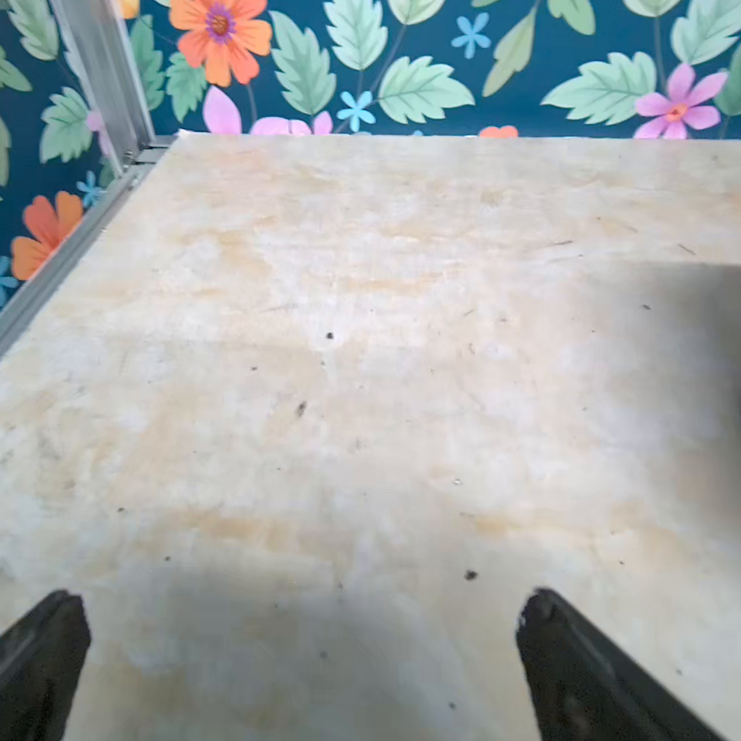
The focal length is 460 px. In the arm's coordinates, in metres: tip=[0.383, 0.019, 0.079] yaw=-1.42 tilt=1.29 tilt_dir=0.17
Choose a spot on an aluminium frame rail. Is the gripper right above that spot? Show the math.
Aluminium frame rail: pixel (95, 44)
Going straight down, the gripper lands at: (326, 698)
Error right in the picture ≈ -0.176 m
Error up in the picture ≈ 0.404 m
Picture right, in the arm's axes = (cos(yaw), sin(yaw)) = (cos(-1.42), sin(-1.42)) = (0.150, -0.989)
Picture up, in the arm's axes = (-sin(yaw), cos(yaw)) = (0.989, 0.150)
Move = error right × picture right + error up × picture up = -0.176 × (0.150, -0.989) + 0.404 × (0.989, 0.150) = (0.373, 0.235) m
Goal = tip + move = (0.383, 0.019) + (0.373, 0.235) = (0.756, 0.254) m
Length of the move = √(0.373² + 0.235²) = 0.441 m
Lined up (within 0.02 m)? 0.441 ≥ 0.02, so no
